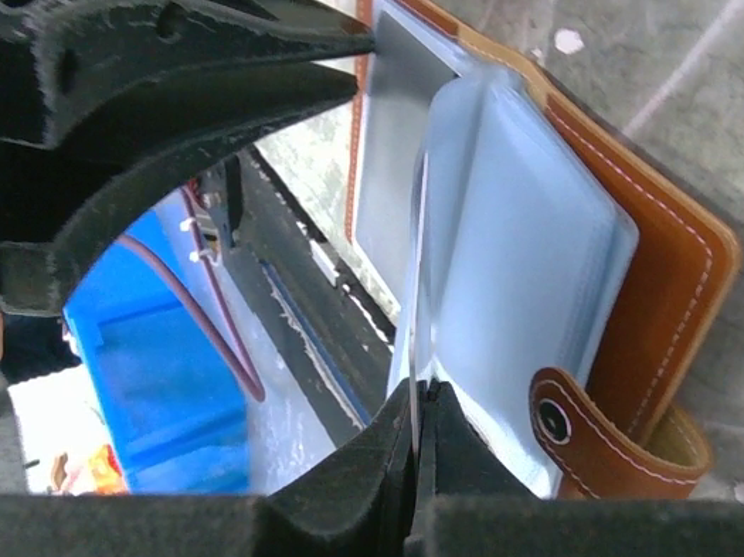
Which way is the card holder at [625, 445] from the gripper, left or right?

right

